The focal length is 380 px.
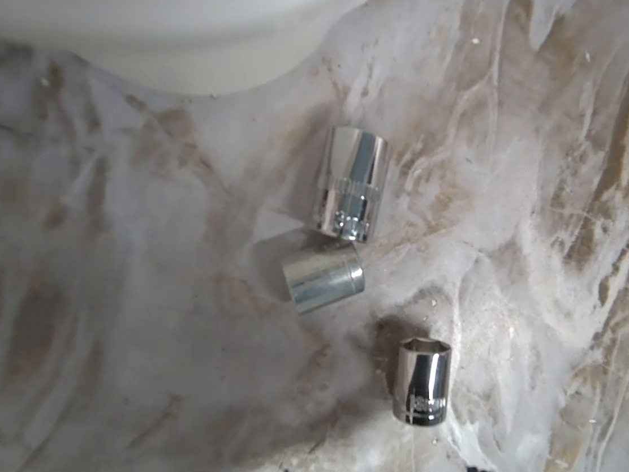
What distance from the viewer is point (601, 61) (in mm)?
115

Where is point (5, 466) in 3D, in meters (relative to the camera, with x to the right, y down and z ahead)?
(-0.078, 0.056, 0.109)

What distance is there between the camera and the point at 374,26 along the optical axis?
0.358 feet

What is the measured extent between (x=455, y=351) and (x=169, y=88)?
107 mm

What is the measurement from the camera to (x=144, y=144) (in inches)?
4.23

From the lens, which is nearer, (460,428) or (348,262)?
(348,262)

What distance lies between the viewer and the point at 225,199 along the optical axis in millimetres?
109

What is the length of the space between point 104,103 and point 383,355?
3.76 inches

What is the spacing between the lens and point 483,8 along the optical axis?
4.37 inches

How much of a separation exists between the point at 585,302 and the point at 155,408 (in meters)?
0.141

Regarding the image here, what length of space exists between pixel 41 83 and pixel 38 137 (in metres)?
0.011

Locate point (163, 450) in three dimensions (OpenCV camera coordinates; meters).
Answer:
(-0.041, 0.057, 0.112)

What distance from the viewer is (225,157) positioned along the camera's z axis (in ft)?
0.356

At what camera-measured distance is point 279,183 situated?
0.110 metres

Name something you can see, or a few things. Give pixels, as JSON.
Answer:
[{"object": "white storage box", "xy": [96, 9]}]

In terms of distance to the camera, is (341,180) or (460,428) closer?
(341,180)

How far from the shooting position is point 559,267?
0.387ft
